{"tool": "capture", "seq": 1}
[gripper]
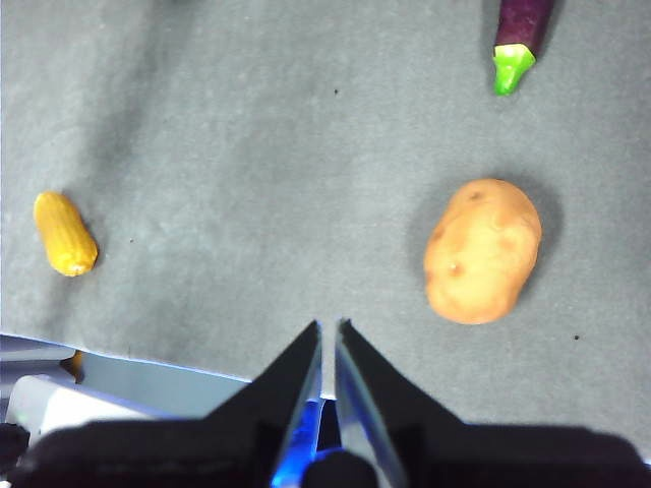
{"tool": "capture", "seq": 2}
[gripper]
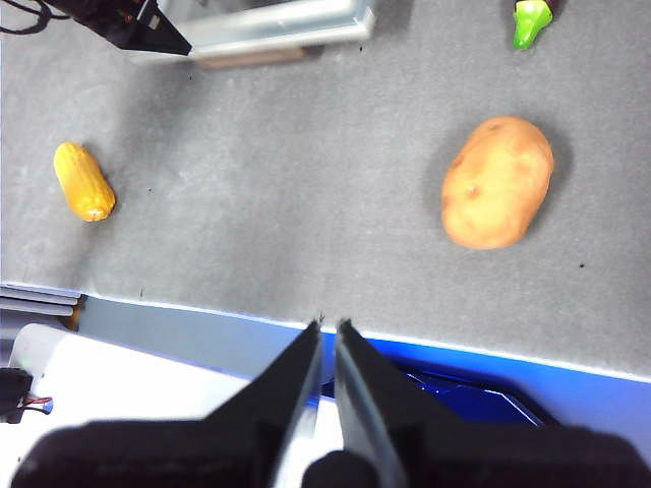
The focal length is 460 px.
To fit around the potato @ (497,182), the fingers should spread 0.062 metres.
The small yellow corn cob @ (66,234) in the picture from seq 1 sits 0.511 metres from the camera.
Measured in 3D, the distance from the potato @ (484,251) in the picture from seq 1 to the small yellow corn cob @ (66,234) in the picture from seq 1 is 0.455 metres.
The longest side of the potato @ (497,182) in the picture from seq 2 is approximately 0.091 metres.
